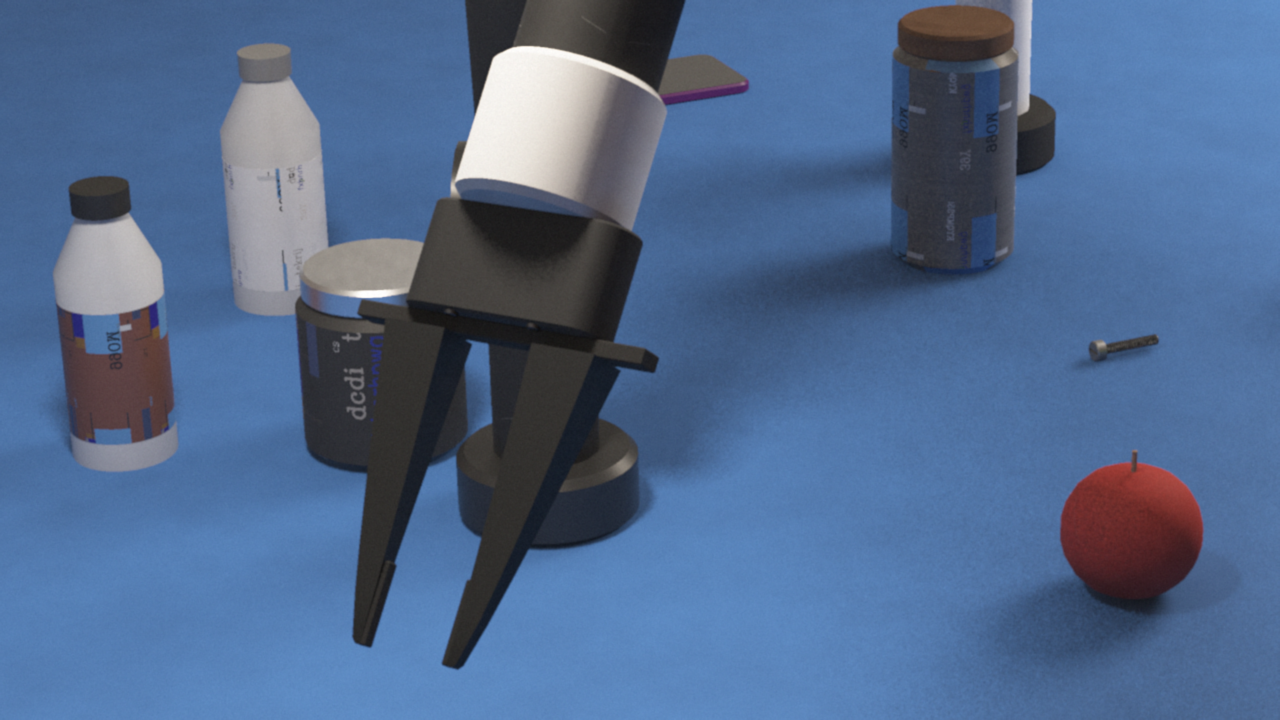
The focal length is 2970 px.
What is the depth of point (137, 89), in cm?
210.4
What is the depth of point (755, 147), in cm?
195.5
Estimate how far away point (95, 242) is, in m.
1.477
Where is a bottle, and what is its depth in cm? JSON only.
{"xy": [271, 182], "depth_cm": 167.3}
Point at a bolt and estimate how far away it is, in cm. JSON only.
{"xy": [1104, 349], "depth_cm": 160.8}
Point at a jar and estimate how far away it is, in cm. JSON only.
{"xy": [954, 139], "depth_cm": 169.8}
